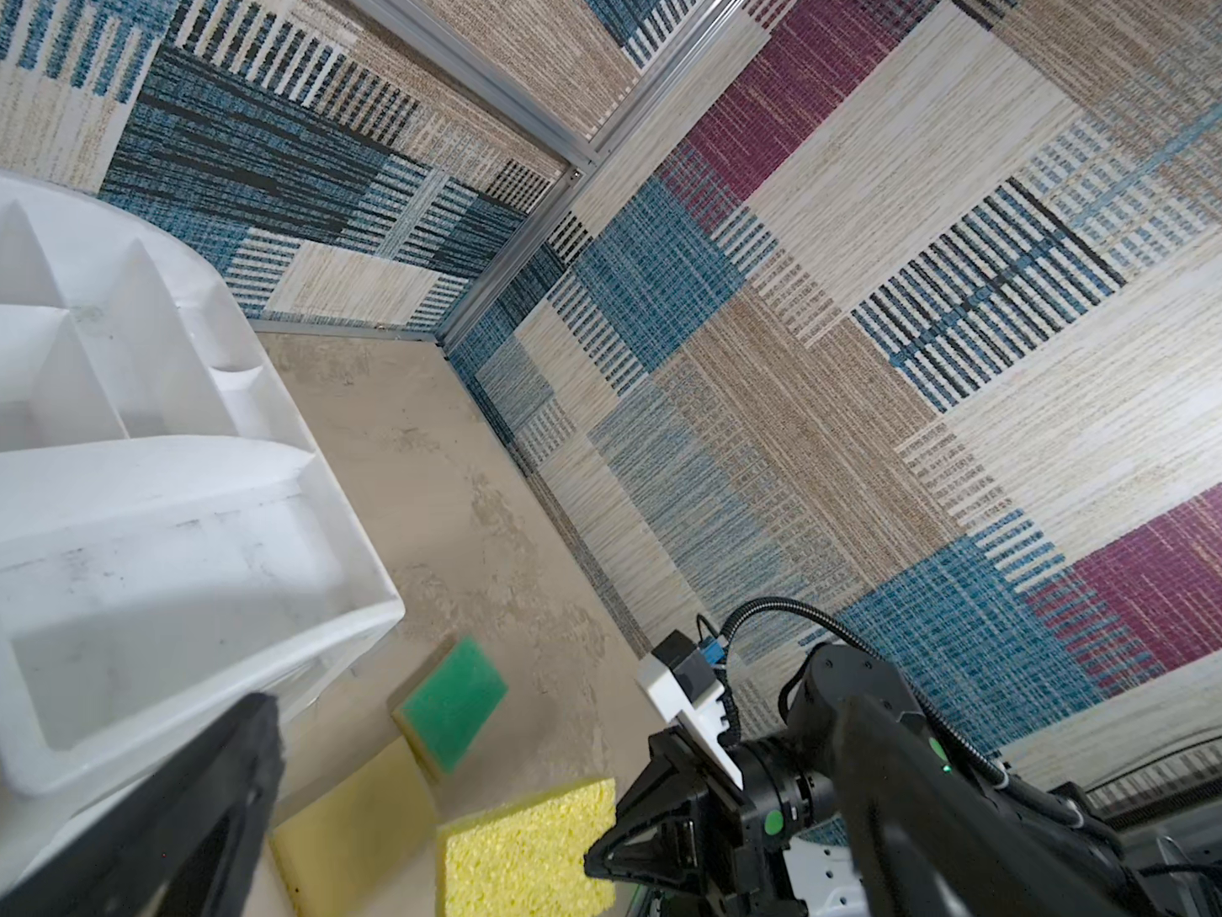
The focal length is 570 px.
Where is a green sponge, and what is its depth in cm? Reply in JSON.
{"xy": [441, 716], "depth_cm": 52.2}
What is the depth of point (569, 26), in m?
0.654
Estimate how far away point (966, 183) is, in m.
0.669
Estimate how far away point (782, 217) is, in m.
0.766
